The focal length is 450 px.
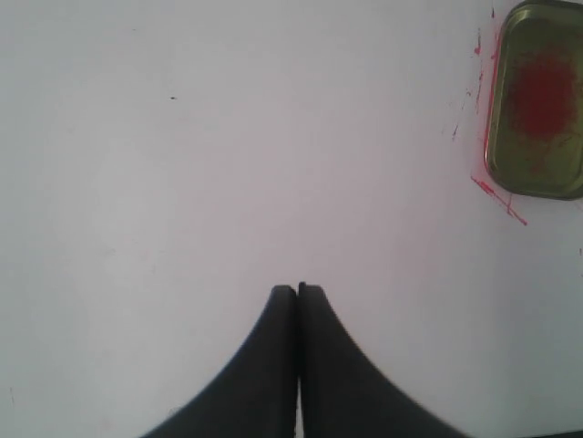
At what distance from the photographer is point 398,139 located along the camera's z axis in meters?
0.314

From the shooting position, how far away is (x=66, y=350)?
30.2 centimetres

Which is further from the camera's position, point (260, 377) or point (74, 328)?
point (74, 328)

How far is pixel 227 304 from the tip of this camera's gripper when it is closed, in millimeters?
197

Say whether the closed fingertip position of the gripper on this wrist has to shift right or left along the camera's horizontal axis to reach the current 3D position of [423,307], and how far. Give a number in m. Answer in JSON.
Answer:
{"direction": "right", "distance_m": 0.091}

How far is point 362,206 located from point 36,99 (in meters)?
0.232

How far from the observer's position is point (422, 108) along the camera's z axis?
0.314m

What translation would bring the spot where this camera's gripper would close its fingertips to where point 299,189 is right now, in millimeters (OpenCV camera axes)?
(5, -38, 191)

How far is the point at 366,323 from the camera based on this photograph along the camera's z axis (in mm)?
312

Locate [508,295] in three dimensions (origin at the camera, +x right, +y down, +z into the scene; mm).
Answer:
(153, 68, 317)

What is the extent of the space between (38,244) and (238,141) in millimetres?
149

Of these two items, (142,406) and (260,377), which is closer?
(260,377)

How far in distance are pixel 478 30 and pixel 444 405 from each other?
0.261m

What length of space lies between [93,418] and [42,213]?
14.0 cm

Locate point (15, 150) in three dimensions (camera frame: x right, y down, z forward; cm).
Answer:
(-18.3, -3.2, 30.3)

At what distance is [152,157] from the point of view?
30.6 cm

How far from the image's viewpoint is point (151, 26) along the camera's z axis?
30.7cm

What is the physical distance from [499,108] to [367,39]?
0.339 ft

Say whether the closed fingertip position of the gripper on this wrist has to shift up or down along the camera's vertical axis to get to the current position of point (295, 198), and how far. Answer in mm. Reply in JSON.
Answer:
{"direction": "up", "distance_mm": 32}

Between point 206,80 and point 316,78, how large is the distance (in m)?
0.076

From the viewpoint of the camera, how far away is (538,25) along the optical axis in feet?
1.032

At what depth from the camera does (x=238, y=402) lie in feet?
0.221

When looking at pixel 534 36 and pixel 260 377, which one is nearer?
pixel 260 377

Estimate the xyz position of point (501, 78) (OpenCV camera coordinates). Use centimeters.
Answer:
(14.6, -8.3, 31.3)

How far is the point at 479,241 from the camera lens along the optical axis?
0.316 metres
